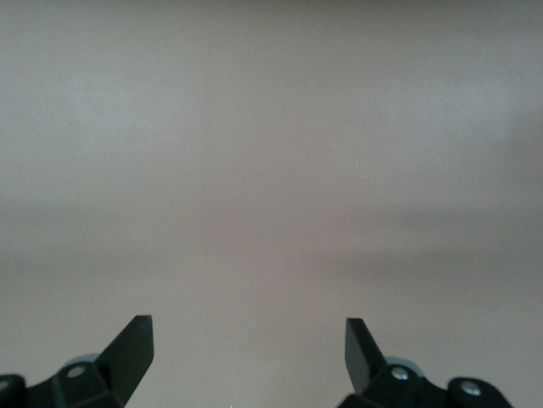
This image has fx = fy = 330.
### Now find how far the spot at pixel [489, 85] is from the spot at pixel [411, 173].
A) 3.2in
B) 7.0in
B) 7.0in

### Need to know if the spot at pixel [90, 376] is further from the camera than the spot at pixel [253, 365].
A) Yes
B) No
B) No

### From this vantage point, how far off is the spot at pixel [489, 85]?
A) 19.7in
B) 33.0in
A) 19.7in

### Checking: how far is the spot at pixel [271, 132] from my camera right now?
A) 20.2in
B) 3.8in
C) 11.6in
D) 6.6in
A) 20.2in

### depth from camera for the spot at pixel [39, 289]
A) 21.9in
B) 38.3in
A) 21.9in

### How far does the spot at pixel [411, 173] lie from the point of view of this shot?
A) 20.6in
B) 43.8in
A) 20.6in

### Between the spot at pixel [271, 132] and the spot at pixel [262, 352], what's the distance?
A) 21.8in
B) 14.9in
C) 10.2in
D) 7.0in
B) 14.9in

